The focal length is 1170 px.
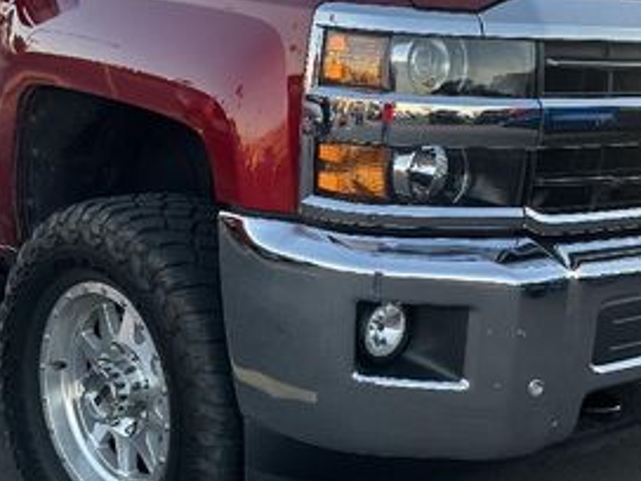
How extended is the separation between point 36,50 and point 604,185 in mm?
1576

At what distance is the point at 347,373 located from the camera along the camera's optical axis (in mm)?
2385

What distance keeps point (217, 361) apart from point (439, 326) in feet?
1.74

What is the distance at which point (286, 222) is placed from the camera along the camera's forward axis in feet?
8.08

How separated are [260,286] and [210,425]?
1.28ft

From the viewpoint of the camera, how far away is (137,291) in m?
2.74

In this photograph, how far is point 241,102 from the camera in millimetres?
2542

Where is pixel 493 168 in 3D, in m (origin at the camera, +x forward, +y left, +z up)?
(2.44, -0.36, 0.15)

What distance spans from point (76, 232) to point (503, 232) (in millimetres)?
1089

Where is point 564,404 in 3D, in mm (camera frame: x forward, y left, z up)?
(2472, -508, -339)

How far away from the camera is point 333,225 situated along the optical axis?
2427mm

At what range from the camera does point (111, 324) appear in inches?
121

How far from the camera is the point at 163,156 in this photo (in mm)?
3334

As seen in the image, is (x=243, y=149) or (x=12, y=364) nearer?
(x=243, y=149)

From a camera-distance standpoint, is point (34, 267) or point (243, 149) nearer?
point (243, 149)

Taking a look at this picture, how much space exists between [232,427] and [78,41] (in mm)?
1105

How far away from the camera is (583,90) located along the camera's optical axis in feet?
8.32

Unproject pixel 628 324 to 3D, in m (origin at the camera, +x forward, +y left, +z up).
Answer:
(2.57, -0.67, -0.18)

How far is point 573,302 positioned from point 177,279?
88 cm

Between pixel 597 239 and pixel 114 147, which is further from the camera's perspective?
pixel 114 147

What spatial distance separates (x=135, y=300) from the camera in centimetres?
277
